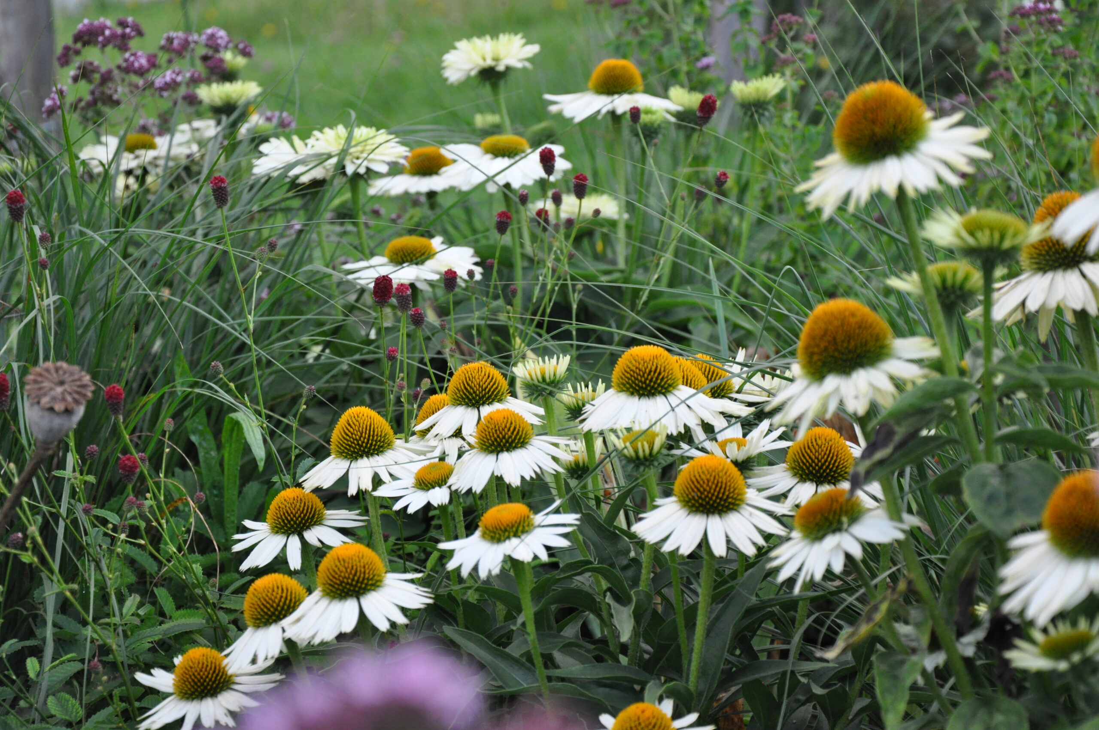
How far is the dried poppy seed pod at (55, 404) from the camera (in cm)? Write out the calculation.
Edge pixels: (49, 361), (49, 446)
Real span ~ 4.4 cm
Apparent span = 446 - 361 = 85 px
Focal length ~ 3240 px
Distance = focal length * real span / apparent span = 3240 * 4.4 / 85 = 167.7 cm
